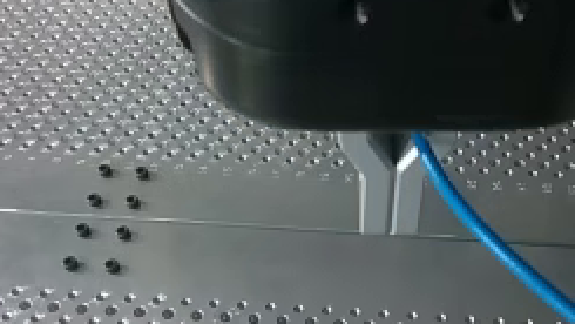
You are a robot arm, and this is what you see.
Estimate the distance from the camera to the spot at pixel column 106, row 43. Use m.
From the look of it, the spot at pixel column 106, row 43 is 0.700 m from the camera.
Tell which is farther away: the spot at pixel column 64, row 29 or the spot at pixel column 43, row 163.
Comparing the spot at pixel column 64, row 29 with the spot at pixel column 43, row 163, the object at greater depth is the spot at pixel column 64, row 29.
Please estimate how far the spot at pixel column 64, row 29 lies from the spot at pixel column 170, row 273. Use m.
The real-world distance between the spot at pixel column 64, row 29 and the spot at pixel column 170, row 273 is approximately 0.314 m.
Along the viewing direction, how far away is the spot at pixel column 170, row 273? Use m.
The spot at pixel column 170, row 273 appears at a camera distance of 0.521 m.
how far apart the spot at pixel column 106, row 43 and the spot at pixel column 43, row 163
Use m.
As the crow flies, the spot at pixel column 106, row 43 to the spot at pixel column 43, row 163 is 0.156 m.
